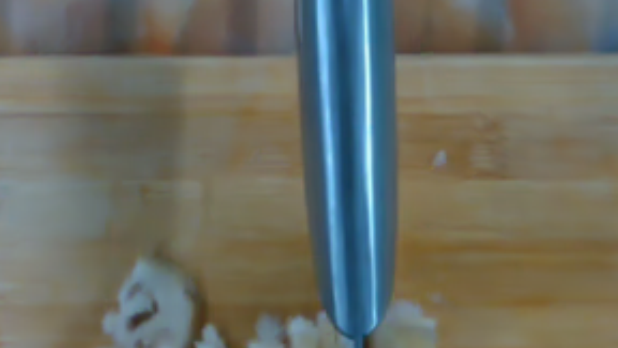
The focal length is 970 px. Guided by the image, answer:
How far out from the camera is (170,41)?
12.59 inches

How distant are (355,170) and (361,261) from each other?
0.016m

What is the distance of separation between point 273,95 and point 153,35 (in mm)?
48

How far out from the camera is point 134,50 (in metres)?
0.321

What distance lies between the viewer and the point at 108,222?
0.310 m

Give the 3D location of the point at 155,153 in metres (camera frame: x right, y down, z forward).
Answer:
(-0.048, -0.006, 0.307)

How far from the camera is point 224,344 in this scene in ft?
1.012

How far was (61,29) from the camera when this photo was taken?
1.058 ft

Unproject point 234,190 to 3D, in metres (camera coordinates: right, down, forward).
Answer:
(-0.023, 0.005, 0.306)

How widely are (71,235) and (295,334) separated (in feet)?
0.253

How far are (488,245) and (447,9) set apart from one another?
77mm

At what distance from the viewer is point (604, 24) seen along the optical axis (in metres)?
0.306

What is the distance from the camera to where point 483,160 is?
29.8 centimetres

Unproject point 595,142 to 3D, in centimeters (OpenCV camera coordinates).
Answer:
(8.8, -1.0, 29.4)

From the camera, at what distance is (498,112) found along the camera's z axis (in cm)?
29.6

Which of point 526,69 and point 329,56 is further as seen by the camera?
point 526,69

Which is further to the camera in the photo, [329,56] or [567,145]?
[567,145]

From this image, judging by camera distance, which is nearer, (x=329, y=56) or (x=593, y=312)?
(x=329, y=56)

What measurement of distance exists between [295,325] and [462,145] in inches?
3.01

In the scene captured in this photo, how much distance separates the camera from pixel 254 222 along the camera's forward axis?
30.6cm

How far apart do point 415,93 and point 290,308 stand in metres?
0.078
